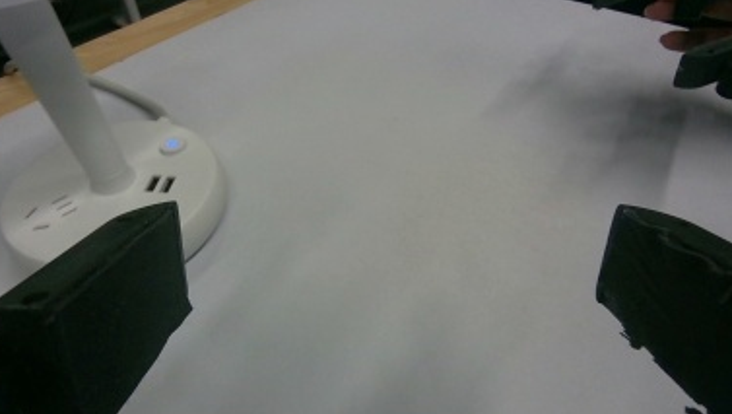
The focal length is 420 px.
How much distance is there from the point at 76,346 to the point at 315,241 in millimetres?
194

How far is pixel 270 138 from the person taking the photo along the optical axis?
312mm

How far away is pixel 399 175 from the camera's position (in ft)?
0.963

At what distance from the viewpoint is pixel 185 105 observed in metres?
0.334

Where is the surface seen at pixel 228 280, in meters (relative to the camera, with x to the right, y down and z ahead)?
(-0.076, 0.041, 0.230)

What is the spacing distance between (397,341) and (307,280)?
5.8cm

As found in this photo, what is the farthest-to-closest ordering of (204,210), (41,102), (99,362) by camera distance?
1. (204,210)
2. (41,102)
3. (99,362)

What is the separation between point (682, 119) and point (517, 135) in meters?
0.146

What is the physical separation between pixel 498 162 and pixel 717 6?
0.590ft

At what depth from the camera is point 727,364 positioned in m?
0.064

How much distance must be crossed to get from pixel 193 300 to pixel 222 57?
0.836 feet

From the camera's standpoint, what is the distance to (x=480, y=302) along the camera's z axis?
9.13 inches

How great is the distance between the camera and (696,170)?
0.313m

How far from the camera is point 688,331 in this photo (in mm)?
70

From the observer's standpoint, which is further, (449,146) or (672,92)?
(672,92)

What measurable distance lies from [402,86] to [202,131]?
17.2 cm

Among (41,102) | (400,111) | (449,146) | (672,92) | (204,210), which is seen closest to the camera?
(41,102)

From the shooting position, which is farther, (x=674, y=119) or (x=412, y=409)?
(x=674, y=119)

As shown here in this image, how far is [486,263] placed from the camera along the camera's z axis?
0.817ft

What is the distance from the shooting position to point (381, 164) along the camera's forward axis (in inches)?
11.84

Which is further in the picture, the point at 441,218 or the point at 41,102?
the point at 441,218

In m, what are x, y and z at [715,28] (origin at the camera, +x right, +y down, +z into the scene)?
(0.252, -0.129, 0.309)

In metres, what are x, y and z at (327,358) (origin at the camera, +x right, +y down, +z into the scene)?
(-0.019, 0.074, 0.206)
